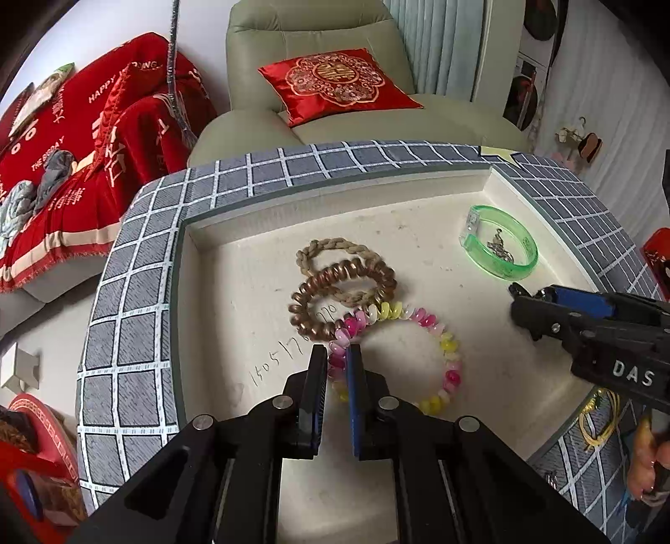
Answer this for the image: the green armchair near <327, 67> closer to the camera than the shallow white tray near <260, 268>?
no
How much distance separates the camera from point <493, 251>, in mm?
178 millimetres
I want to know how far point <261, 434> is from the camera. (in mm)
63 millimetres
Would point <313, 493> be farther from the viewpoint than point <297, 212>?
no
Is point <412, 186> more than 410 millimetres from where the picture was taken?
no
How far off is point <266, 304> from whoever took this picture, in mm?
155 millimetres
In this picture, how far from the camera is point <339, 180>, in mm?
183 millimetres
